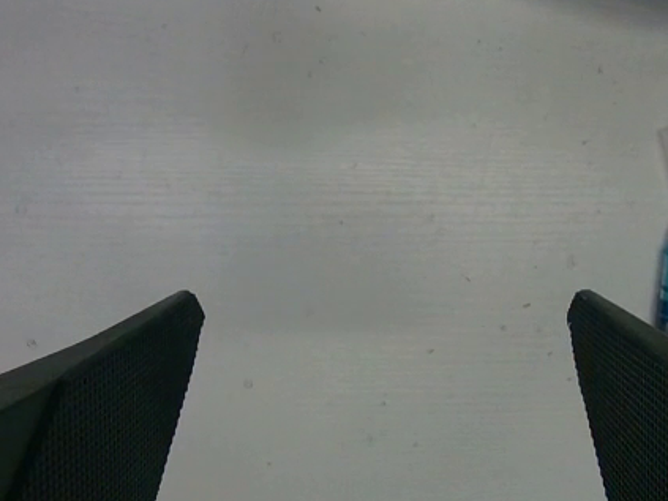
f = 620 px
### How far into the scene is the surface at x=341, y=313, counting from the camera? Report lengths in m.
0.283 metres

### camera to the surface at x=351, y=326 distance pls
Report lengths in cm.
28.6 centimetres

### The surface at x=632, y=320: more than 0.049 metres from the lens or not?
Yes

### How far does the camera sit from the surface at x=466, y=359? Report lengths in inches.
11.7 inches

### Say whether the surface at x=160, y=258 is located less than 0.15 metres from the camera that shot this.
No

